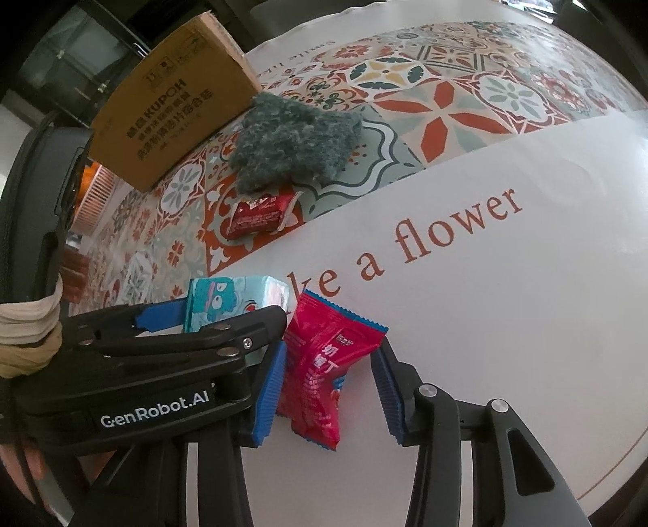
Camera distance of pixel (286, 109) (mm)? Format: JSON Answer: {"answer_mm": 178}
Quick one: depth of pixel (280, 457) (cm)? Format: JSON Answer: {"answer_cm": 12.8}
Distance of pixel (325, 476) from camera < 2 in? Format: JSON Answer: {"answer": false}
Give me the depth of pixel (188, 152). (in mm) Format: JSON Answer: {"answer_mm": 273}
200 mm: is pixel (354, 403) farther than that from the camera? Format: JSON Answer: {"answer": false}
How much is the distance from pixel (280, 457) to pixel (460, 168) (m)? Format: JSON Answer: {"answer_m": 0.223}
